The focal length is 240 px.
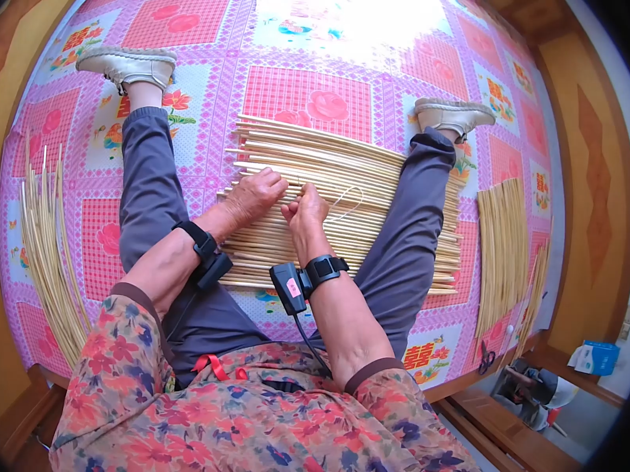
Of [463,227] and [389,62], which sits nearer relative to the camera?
[389,62]

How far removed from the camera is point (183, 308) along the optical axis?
33.9 cm

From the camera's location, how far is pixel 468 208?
609mm

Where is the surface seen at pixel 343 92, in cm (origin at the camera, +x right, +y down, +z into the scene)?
(7.1, -32.8, 48.6)

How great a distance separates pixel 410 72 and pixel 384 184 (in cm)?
35.2

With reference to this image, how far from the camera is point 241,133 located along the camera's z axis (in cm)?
43.0

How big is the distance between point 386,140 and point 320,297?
404mm

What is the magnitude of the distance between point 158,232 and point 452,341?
2.713 ft

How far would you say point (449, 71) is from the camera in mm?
563

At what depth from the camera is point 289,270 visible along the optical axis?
326 millimetres

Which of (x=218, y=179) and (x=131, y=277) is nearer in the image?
(x=131, y=277)

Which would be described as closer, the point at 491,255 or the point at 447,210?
the point at 447,210

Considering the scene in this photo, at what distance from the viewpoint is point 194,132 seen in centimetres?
41.8

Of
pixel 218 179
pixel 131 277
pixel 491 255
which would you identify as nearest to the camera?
pixel 131 277

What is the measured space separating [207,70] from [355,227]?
0.480 m

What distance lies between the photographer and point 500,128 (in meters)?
0.650

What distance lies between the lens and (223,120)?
43.0 cm

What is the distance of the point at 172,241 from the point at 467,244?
28.18 inches

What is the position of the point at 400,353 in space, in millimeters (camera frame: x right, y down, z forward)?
(179, 238, 433)

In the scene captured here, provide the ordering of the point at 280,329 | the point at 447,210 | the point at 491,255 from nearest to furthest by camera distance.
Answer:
the point at 280,329 → the point at 447,210 → the point at 491,255

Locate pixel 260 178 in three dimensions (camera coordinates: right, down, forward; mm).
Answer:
(-90, -96, 393)

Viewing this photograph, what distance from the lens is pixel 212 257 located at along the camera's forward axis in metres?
0.350

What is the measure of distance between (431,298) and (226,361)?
52.2cm
